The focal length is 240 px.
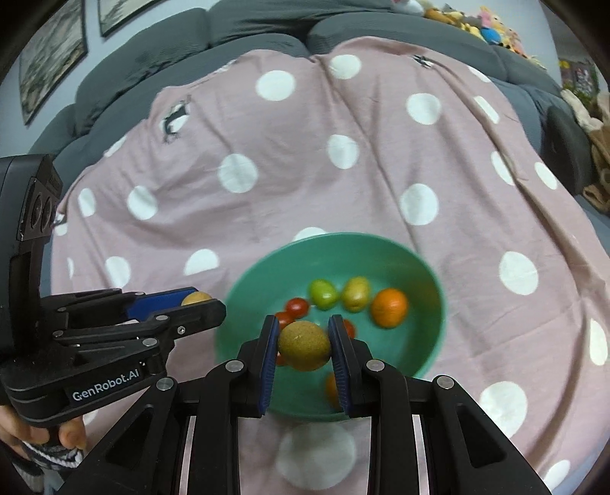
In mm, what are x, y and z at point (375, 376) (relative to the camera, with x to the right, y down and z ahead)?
(24, 39, 70)

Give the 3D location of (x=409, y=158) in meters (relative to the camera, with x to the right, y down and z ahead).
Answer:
(0.180, -0.174, 0.344)

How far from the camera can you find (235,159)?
0.365m

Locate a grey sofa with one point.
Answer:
(248, 30)

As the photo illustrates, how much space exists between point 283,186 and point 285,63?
25.3 cm

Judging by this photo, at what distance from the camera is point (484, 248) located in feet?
0.864

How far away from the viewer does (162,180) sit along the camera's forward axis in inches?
13.96

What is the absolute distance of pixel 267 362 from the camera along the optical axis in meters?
0.087

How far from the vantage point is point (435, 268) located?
0.299 meters

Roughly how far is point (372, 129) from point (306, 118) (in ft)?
0.399

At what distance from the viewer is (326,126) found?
1.250ft

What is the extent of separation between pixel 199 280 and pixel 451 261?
396 millimetres

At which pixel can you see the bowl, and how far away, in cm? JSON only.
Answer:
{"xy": [426, 274], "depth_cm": 19.5}

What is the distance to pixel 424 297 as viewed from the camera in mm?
203

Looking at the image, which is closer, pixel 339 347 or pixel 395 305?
pixel 339 347

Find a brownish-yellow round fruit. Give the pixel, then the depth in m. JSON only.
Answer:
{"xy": [304, 345], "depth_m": 0.101}

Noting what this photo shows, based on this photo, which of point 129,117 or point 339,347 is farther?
point 129,117

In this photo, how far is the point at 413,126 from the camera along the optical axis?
0.331 metres

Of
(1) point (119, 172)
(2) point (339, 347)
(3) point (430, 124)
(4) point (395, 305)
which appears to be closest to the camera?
(2) point (339, 347)

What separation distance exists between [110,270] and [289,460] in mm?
466

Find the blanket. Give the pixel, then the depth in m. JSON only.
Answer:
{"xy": [343, 152], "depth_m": 0.403}
